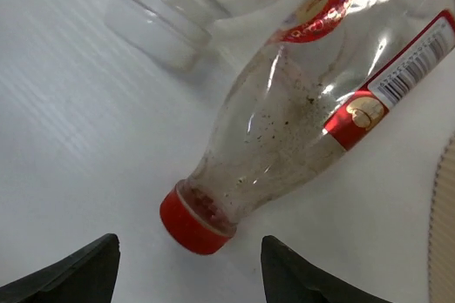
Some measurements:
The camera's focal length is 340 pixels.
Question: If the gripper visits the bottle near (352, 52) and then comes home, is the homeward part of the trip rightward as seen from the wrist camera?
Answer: no

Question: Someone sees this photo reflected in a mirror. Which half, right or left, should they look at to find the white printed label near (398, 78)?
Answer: left

